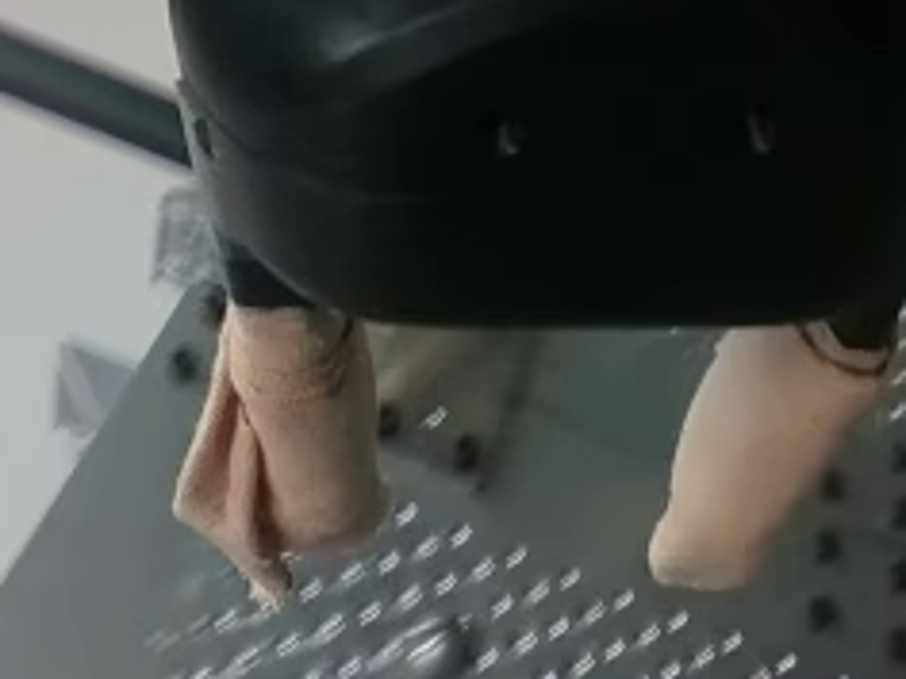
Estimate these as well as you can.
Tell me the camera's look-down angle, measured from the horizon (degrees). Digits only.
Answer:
46
